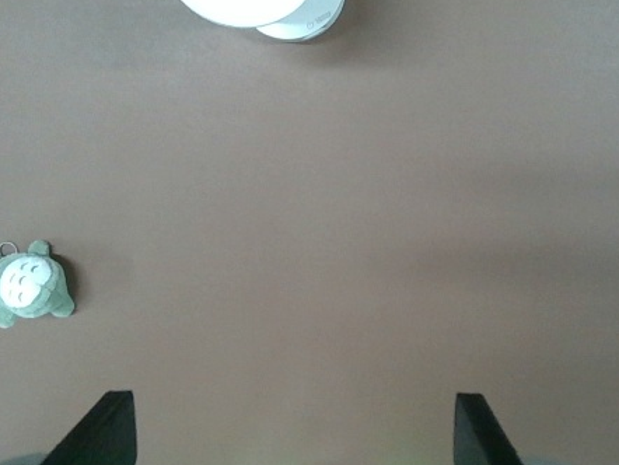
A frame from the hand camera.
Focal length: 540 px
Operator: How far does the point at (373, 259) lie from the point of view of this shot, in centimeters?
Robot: That's 64.9 cm.
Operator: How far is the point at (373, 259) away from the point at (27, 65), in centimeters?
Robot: Just about 46.2 cm.
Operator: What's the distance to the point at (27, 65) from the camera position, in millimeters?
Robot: Estimated at 630 mm.
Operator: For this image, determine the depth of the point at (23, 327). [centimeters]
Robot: Approximately 72.1 cm.
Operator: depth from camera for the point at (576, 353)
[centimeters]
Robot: Looks like 65.2 cm.
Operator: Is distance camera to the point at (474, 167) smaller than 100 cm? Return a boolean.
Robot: true
